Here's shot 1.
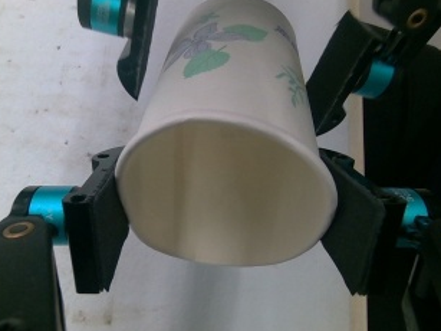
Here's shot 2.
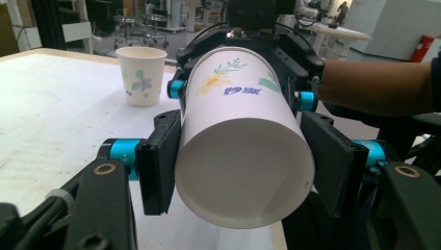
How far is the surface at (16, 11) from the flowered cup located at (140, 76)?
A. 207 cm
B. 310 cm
A. 207 cm
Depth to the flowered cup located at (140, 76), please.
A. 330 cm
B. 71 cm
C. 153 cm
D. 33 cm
D. 33 cm
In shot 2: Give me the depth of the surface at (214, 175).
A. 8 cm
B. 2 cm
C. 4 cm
A. 8 cm
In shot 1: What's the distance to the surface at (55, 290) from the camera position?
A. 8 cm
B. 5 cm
B. 5 cm
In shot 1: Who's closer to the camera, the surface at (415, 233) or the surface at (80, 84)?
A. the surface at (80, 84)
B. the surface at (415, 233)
B. the surface at (415, 233)
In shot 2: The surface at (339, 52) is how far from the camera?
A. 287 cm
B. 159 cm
A. 287 cm
